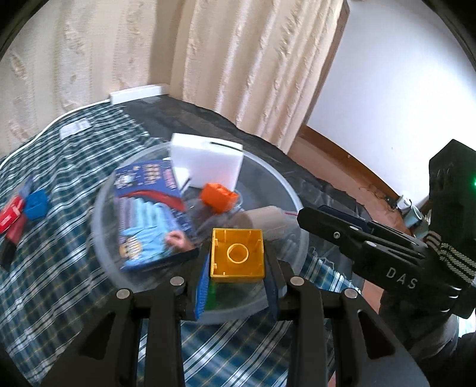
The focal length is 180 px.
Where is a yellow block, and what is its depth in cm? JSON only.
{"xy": [237, 255], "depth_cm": 10.4}
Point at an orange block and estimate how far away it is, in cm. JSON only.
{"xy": [218, 196], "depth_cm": 19.1}
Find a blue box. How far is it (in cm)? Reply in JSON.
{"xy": [151, 208], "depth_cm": 13.3}
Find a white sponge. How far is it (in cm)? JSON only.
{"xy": [208, 165], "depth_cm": 20.7}
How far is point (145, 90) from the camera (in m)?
0.415
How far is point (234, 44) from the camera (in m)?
0.420
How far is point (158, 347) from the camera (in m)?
0.040
